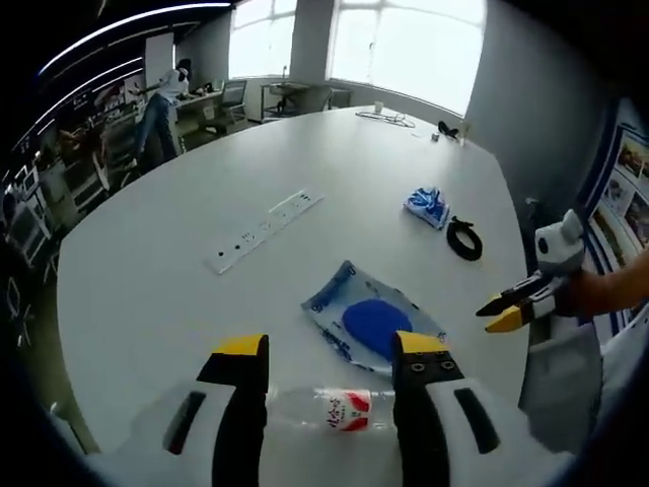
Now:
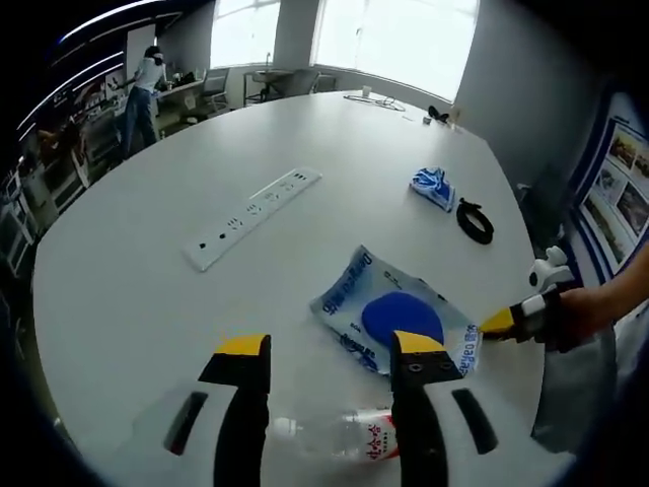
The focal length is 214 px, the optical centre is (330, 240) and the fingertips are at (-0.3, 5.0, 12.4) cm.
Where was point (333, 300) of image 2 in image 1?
[321, 301]
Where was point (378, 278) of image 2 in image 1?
[360, 287]
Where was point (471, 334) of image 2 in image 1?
[441, 340]
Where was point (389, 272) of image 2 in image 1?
[370, 282]
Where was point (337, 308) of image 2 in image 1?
[323, 309]
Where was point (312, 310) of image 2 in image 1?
[303, 309]
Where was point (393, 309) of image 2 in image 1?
[371, 313]
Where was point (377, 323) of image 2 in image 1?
[356, 322]
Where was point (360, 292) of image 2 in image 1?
[343, 297]
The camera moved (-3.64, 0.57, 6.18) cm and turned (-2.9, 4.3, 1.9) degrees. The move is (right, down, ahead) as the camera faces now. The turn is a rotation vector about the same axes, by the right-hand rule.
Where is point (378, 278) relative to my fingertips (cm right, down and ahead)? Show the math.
Match in image 1: (360, 287)
Lens distortion: small
Corrected for the turn = (360, 287) rotated by (2.9, -4.3, -1.9) degrees = (345, 275)
Shift in x = 345 - 378 = -33 px
Pixels from centre = 345 - 330 = 15 px
Depth = (focal length · move right - pixels from centre · move ahead) / shift = (214 · (-3.64) - 15 · 6.18) / (-33) = (-778.96 - 92.7) / (-33) = -871.66 / (-33) = 26.4 cm
Right of the camera ≈ 6.1 cm
Down from the camera ≈ 4.8 cm
From the fingertips = (right, down, depth) - fingertips = (6.1, 4.8, 26.4) - (-0.3, 5.0, 12.4) = (6.4, -0.2, 14.0) cm
Between the fingers? no
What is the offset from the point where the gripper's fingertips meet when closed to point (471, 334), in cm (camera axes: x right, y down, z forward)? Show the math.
Match in image 1: (441, 340)
Lens distortion: too large to triangulate
Depth by eye ≈ 21.7 cm
Right of the camera ≈ 18.4 cm
Down from the camera ≈ 12.3 cm
From the fingertips = (right, down, depth) - fingertips = (18.4, 12.3, 21.7) - (-0.3, 5.0, 12.4) = (18.7, 7.3, 9.3) cm
Between the fingers? no
